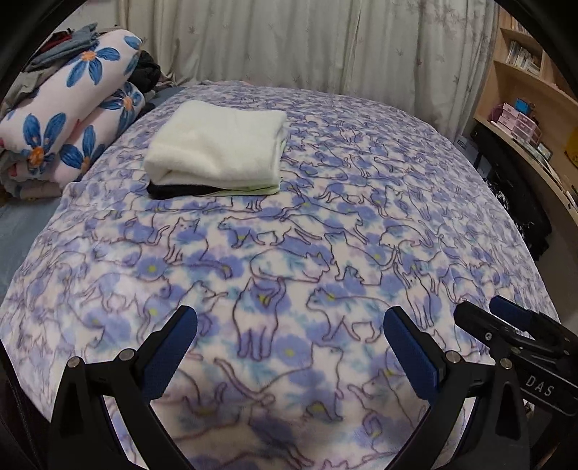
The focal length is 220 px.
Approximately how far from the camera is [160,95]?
87.8 cm

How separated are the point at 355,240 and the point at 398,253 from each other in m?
0.085

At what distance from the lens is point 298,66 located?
100.8 cm

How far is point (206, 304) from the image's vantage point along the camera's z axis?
0.263m

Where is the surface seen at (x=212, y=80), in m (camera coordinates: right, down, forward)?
(-0.471, -1.040, 1.061)

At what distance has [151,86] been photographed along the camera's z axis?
760mm

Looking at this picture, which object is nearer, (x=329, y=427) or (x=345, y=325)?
(x=329, y=427)

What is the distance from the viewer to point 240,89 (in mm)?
901

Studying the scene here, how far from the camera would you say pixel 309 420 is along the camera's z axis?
0.175 metres

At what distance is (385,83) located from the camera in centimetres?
100.7

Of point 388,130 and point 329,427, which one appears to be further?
point 388,130

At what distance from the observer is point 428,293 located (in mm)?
308

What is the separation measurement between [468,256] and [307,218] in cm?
38.3

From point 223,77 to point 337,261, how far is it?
139.1cm

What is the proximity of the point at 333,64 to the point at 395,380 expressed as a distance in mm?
1458

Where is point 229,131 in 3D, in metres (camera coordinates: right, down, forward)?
(-0.119, -0.235, 0.404)

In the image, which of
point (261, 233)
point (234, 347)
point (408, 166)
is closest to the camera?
point (234, 347)
